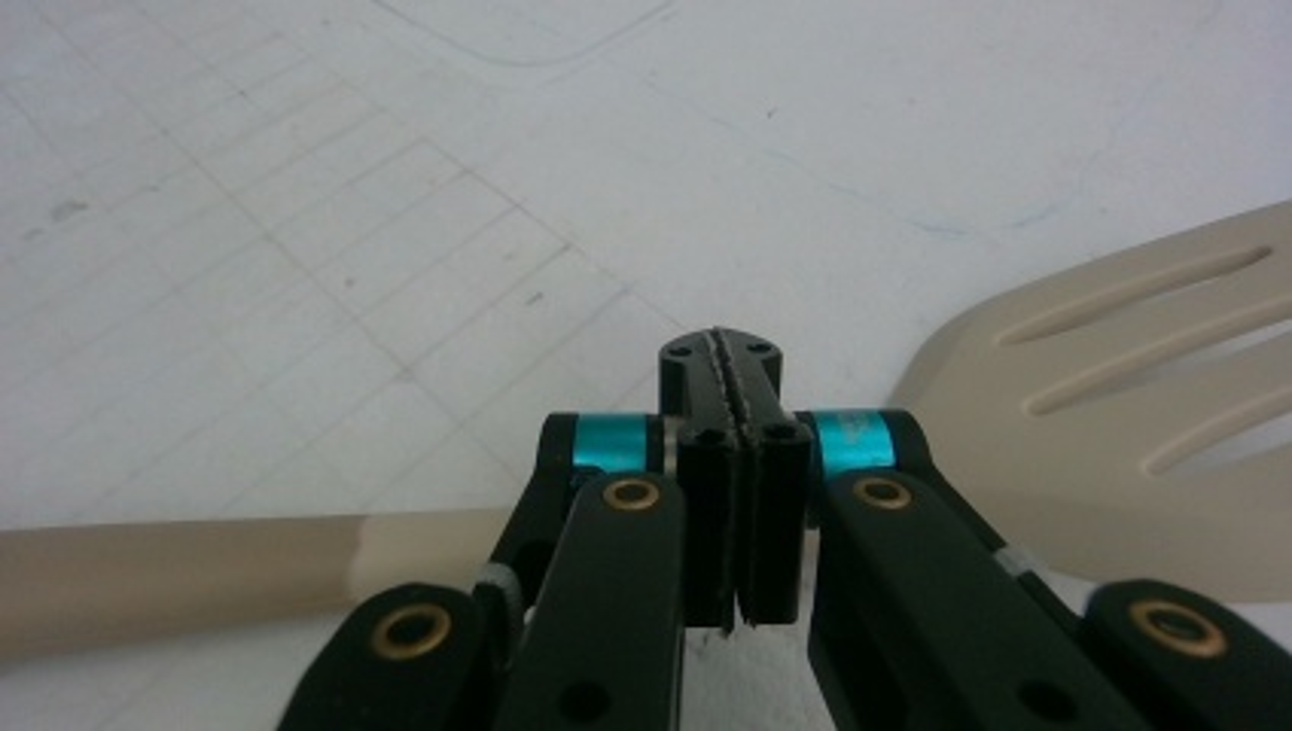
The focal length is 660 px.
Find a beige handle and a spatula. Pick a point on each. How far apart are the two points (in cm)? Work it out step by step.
Beige handle: at (105, 586), depth ≈ 9.7 cm
Spatula: at (1028, 464), depth ≈ 9.7 cm
Offset in the image plane ≈ 13.7 cm
Depth offset = 9.7 − 9.7 = 0.0 cm
Straight-line distance = √(offset in the image plane² + depth offset²) = √(13.7² + 0.0²) = 13.7 cm
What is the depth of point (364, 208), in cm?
16.6
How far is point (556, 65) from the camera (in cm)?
19.7
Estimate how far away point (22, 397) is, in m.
0.138
